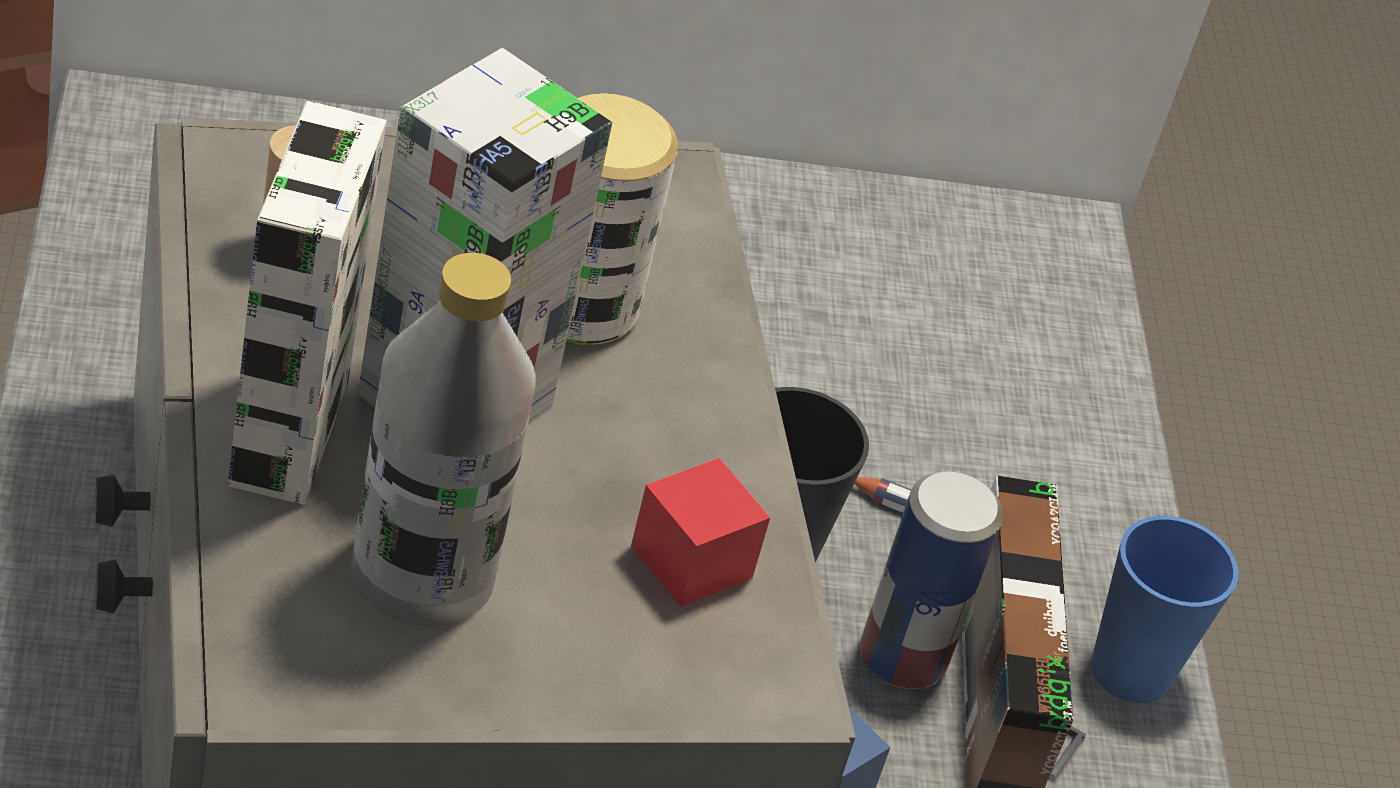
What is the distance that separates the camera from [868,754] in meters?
1.65

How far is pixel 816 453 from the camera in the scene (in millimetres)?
1759

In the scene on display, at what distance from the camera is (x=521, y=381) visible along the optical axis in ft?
4.39

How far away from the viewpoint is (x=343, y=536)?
57.05 inches

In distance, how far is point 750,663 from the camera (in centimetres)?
143.9

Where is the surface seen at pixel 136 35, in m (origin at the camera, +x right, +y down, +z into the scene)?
(-0.370, -0.235, 1.975)

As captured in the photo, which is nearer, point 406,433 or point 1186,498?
point 406,433

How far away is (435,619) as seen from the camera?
1415 millimetres

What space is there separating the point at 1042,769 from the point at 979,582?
4.41 inches

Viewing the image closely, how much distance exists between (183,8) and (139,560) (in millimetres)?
450

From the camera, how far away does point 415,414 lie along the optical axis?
4.355 ft

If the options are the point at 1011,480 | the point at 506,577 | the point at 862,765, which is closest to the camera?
the point at 506,577

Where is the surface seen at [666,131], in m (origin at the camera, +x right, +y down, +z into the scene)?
(-0.017, -0.132, 1.520)

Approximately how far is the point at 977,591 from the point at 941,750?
100 mm

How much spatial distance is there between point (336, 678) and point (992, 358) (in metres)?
0.69

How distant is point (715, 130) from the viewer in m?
2.04

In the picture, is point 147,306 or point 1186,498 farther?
point 1186,498
